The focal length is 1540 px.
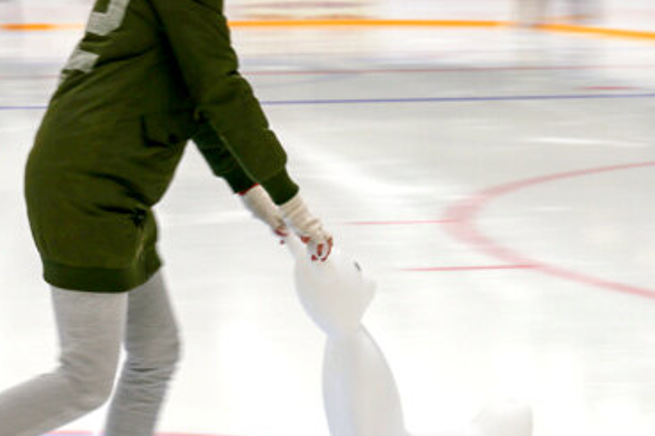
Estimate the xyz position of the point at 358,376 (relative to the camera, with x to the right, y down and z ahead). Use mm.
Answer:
(53, 268, 2617)

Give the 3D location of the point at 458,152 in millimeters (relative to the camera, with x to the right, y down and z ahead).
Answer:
(828, -418, 9795)

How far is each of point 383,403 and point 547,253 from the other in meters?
3.68

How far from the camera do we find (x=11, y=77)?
16867 mm

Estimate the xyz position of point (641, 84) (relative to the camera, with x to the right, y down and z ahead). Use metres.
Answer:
(3.06, -1.30, 15.13)

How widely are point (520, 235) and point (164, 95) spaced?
4337mm

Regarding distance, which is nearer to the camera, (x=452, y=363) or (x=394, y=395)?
(x=394, y=395)

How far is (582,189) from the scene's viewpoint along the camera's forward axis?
8068 mm

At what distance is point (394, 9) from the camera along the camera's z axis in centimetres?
3011

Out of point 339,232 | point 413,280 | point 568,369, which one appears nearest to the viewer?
point 568,369

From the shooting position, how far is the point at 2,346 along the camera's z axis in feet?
15.2

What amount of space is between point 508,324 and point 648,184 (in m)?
3.60

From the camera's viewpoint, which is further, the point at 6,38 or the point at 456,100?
the point at 6,38

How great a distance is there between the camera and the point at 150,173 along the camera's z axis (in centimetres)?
247

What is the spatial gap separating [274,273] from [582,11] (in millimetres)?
22735

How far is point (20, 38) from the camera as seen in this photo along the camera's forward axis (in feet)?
85.1

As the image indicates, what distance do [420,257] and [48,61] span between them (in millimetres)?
14330

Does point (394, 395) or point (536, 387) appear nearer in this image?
point (394, 395)

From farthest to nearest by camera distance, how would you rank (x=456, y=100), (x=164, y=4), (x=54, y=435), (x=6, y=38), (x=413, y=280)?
(x=6, y=38), (x=456, y=100), (x=413, y=280), (x=54, y=435), (x=164, y=4)

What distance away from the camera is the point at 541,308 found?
5.16 meters

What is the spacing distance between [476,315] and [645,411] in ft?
3.90

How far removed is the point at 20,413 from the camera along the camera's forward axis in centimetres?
252

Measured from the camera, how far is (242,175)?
265 centimetres
